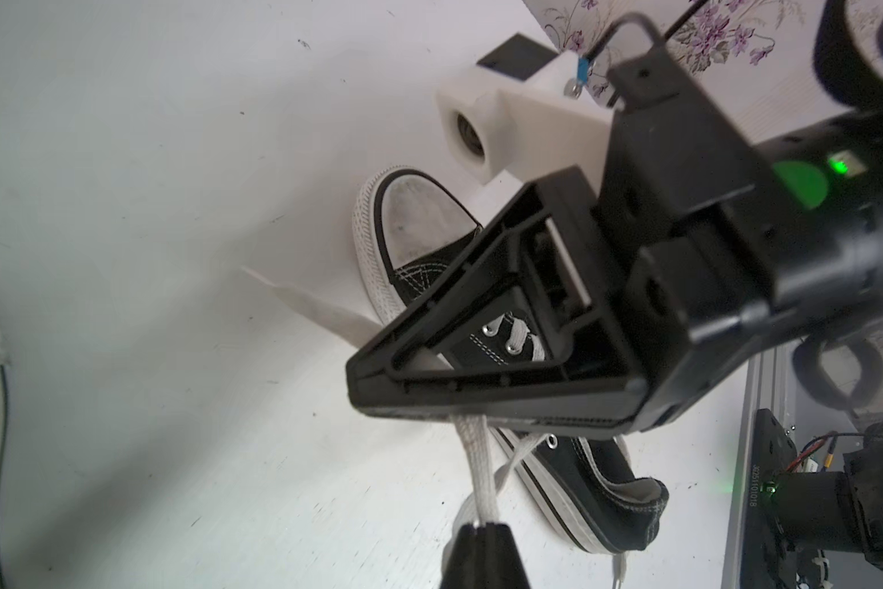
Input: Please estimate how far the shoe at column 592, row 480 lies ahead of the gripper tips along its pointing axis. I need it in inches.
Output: Roughly 4.0 inches ahead of the tips.
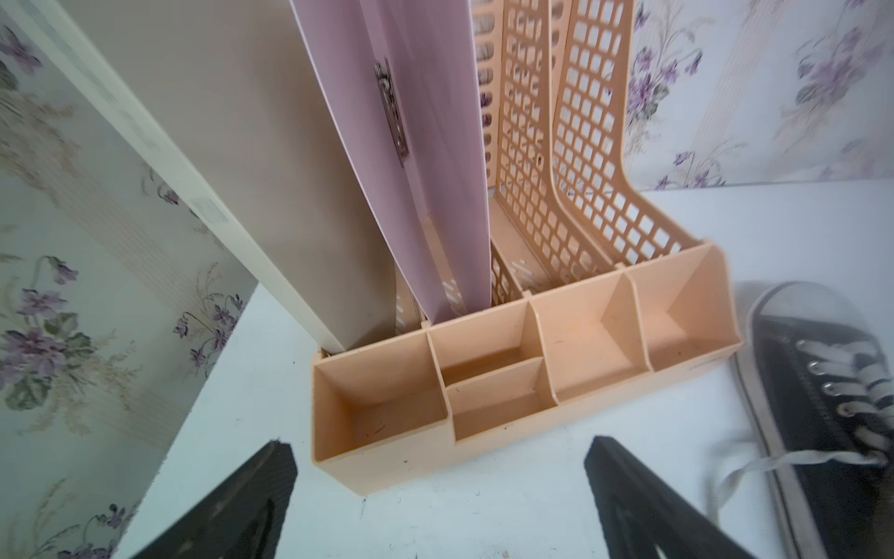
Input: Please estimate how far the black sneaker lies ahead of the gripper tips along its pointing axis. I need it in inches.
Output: Roughly 5.0 inches ahead of the tips.
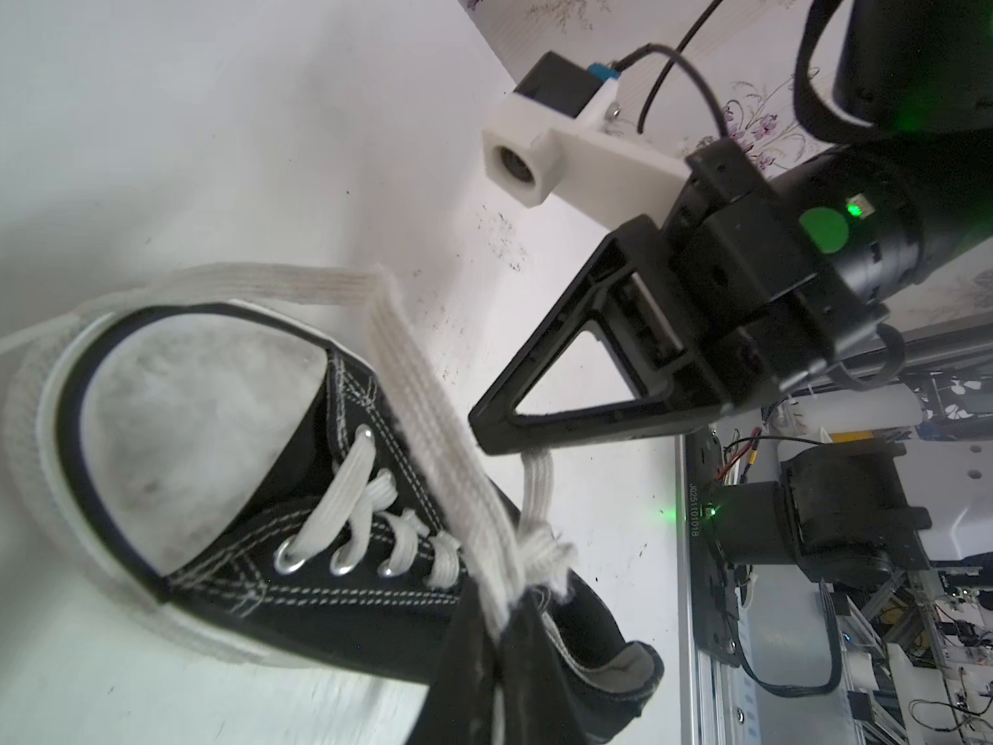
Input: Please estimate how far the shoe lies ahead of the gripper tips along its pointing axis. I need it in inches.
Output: Roughly 0.8 inches ahead of the tips.
